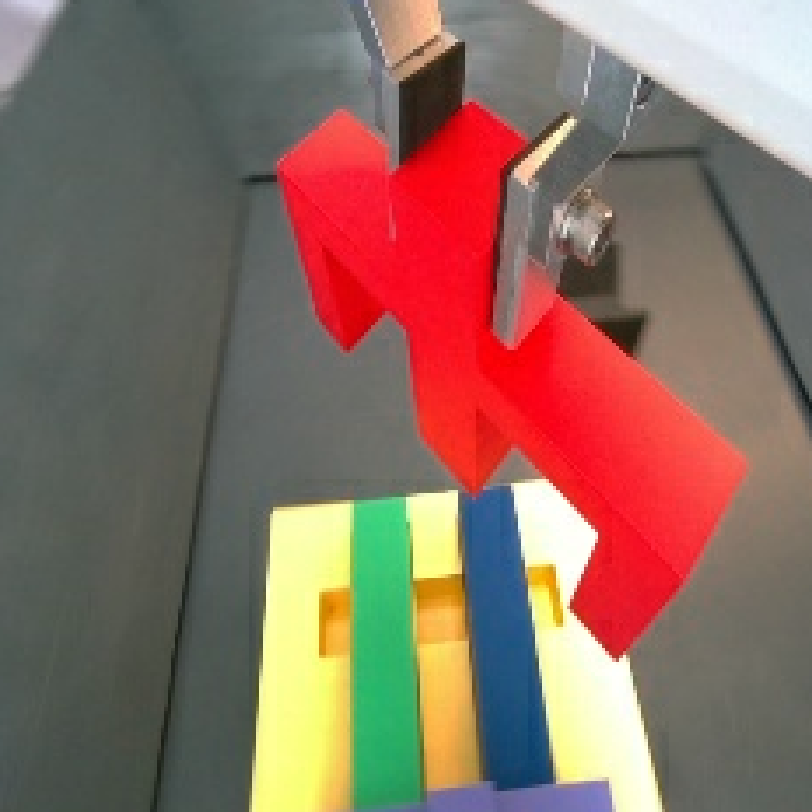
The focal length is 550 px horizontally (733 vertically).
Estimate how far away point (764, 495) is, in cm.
45.2
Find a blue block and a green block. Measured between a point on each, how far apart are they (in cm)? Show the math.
Blue block: at (516, 736), depth: about 29.9 cm
Green block: at (386, 747), depth: about 29.7 cm
Offset in the image plane: about 7.1 cm
Depth offset = 29.9 - 29.7 = 0.2 cm
Straight-line distance = sqrt(offset in the image plane^2 + depth offset^2) = sqrt(7.1^2 + 0.2^2) = 7.1 cm
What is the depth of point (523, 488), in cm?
39.8
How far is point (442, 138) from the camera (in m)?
0.156
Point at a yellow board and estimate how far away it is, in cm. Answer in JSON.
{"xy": [302, 733], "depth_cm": 32.5}
